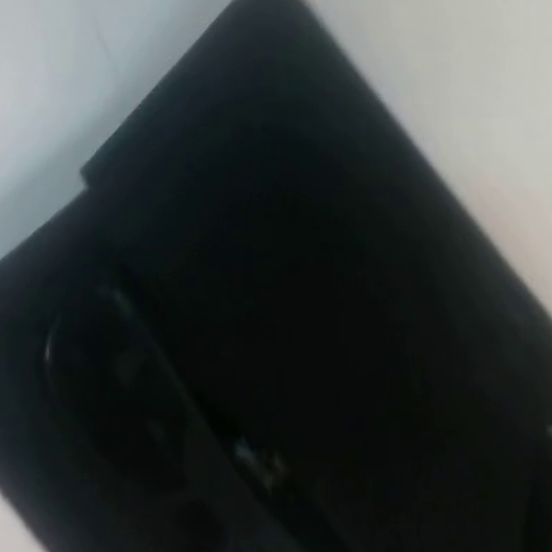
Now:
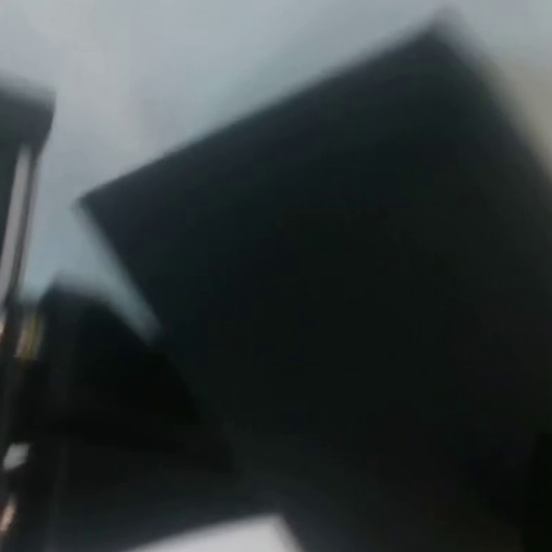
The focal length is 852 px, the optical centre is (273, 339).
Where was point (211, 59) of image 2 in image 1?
out of view
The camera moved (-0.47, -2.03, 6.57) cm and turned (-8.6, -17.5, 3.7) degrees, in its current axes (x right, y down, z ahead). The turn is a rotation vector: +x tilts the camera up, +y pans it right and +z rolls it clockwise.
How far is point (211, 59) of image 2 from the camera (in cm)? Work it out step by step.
Same point in image 1: out of view, so can't triangulate
Estimated depth ≈ 21.0 cm
